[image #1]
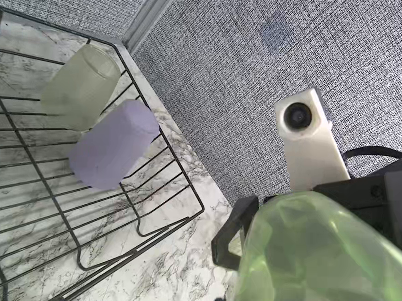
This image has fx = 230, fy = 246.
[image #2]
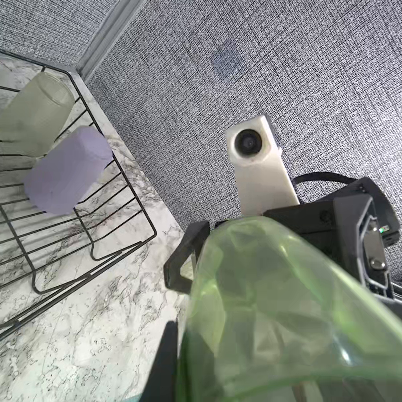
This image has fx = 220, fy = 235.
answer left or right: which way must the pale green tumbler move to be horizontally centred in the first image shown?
Right
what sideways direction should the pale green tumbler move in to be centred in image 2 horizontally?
Right
